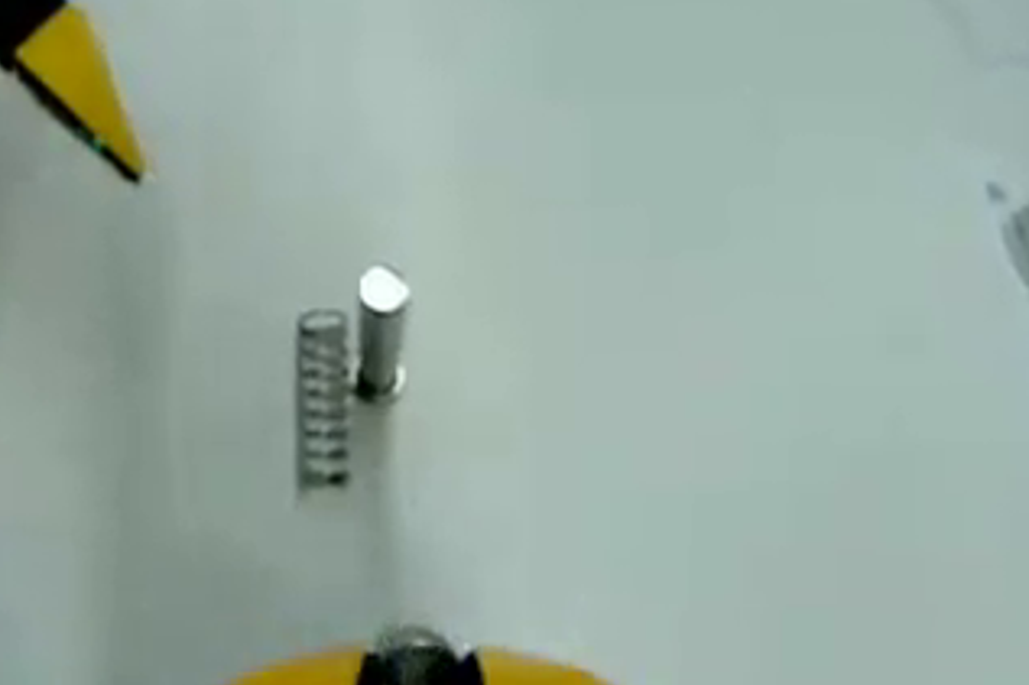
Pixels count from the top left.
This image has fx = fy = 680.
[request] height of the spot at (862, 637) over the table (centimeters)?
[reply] Approx. 0.0 cm
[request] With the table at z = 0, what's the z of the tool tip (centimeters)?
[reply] Approx. 5.5 cm
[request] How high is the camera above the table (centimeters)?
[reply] Approx. 19.4 cm
